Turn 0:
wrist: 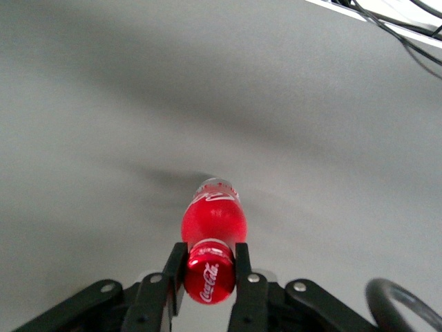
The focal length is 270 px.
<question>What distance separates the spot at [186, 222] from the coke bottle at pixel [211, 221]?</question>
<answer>0.9 in.</answer>
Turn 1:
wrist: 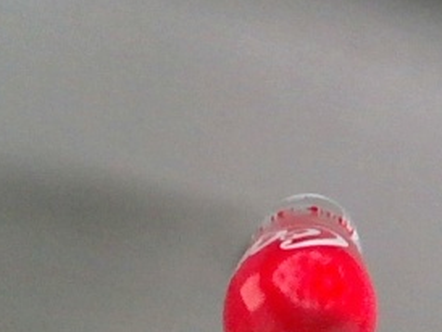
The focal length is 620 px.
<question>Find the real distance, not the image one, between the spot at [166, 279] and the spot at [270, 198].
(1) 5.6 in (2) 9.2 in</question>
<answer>1</answer>
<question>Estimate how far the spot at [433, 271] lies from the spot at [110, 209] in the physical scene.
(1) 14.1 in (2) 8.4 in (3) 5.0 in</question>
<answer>1</answer>
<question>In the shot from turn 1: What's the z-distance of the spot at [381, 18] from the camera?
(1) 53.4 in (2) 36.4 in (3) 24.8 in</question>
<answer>3</answer>
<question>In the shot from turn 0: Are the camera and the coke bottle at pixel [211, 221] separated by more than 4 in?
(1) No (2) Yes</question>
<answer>2</answer>
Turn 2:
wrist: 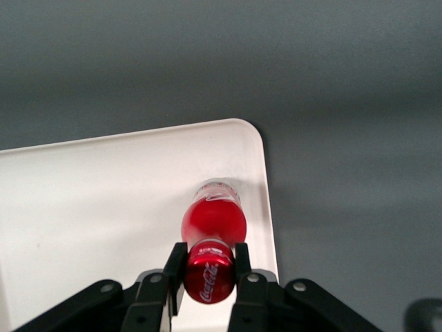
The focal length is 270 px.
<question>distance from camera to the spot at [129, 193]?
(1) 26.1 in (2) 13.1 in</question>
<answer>2</answer>
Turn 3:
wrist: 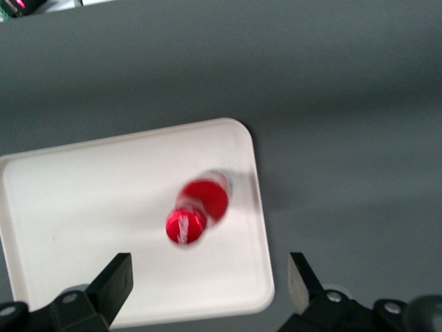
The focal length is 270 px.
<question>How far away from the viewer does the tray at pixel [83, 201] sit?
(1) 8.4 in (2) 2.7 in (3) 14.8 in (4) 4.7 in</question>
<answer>3</answer>
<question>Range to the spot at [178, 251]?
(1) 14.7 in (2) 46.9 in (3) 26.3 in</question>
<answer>1</answer>
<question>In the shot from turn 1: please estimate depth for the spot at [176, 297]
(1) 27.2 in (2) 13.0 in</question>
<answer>1</answer>
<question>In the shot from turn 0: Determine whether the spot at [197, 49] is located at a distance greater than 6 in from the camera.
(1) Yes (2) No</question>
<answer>1</answer>
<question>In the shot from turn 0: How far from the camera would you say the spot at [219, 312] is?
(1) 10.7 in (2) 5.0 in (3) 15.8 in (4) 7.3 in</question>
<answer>3</answer>
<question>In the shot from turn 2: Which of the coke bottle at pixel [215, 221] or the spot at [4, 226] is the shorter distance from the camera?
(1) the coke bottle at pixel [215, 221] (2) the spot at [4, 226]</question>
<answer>1</answer>
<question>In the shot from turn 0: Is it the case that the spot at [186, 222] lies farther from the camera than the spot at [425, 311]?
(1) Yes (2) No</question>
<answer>2</answer>
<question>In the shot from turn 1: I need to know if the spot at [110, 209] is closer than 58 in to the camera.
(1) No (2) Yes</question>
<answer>2</answer>
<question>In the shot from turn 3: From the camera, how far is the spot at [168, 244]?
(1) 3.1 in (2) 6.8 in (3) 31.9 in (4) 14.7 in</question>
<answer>4</answer>
